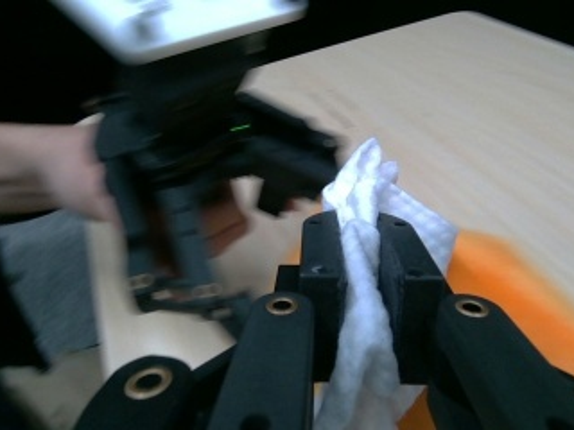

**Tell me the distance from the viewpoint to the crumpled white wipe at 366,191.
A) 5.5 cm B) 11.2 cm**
B

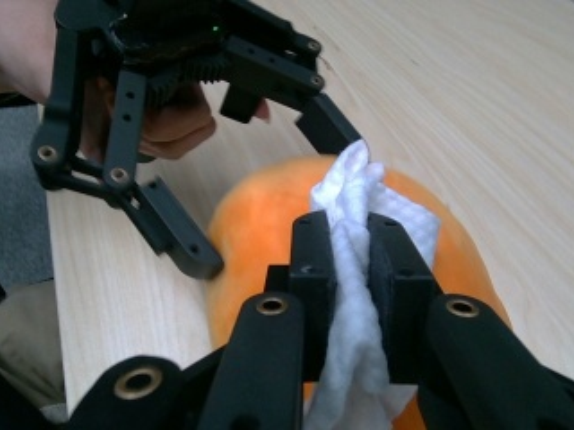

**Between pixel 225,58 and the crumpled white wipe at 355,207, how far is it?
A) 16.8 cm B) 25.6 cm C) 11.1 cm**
C

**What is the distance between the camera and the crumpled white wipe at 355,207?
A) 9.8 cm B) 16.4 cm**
A

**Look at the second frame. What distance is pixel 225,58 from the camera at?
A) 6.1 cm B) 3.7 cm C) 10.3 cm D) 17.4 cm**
D

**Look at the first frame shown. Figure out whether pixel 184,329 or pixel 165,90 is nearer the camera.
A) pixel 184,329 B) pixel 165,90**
B

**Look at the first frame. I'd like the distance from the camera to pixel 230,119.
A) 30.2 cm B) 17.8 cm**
B

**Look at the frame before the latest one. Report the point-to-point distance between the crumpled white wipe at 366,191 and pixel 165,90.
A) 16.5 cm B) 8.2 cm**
B

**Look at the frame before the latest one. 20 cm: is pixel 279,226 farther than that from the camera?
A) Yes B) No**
A

